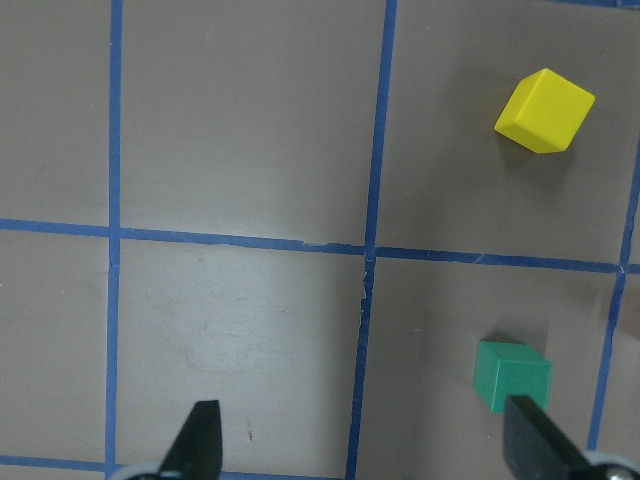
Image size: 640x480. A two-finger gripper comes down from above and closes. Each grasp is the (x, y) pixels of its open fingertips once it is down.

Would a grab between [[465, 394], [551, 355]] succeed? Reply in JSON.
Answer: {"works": true}

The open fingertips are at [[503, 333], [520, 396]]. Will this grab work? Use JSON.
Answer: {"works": true}

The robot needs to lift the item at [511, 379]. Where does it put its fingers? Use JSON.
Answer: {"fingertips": [[473, 404], [543, 341]]}

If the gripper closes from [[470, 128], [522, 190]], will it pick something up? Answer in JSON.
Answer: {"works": false, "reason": "misses"}

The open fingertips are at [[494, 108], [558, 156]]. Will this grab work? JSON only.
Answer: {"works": true}

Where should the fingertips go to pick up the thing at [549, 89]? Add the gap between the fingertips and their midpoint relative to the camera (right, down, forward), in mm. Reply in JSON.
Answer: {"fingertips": [[522, 69], [551, 161]], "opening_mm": 83, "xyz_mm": [186, -109, 401]}

